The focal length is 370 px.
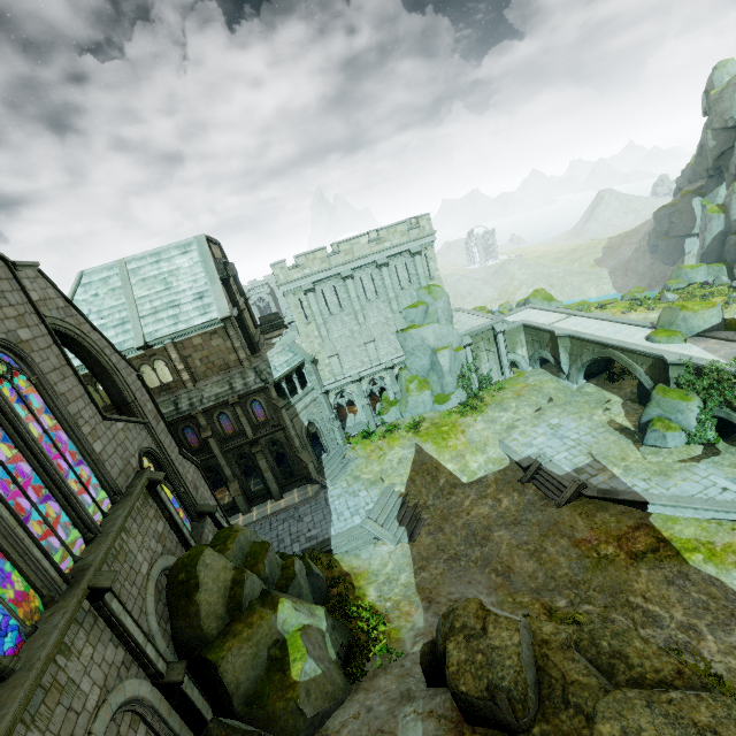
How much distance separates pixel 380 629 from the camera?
54.9ft

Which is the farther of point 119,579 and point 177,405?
point 177,405

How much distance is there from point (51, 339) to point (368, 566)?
1944cm

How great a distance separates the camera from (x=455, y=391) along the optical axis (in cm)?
3259

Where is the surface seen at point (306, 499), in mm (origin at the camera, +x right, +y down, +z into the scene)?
(-4749, 10164, 28406)

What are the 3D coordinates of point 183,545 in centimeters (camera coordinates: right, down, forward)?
(-853, 822, 1702)

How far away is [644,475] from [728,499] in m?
3.54

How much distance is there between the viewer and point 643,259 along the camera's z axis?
68438mm

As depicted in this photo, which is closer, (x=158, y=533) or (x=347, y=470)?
(x=158, y=533)

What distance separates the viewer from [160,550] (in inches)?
597

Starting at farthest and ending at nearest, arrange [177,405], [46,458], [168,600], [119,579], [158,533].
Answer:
[177,405] → [158,533] → [168,600] → [119,579] → [46,458]

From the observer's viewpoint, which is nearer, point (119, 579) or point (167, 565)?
point (119, 579)

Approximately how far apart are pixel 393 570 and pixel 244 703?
10.6 m

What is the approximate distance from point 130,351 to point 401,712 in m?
25.1

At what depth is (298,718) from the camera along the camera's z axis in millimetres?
11859

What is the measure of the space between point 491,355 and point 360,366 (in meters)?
13.0

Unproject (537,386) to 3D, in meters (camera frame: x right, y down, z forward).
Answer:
(15.41, 1.72, 33.44)

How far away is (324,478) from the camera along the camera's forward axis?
98.3 feet

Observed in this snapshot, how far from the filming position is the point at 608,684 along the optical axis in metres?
9.10

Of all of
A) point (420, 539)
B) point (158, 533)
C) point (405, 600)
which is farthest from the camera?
point (420, 539)

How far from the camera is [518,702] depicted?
29.7ft

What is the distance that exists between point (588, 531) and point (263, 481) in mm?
22167

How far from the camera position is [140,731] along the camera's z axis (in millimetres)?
10938
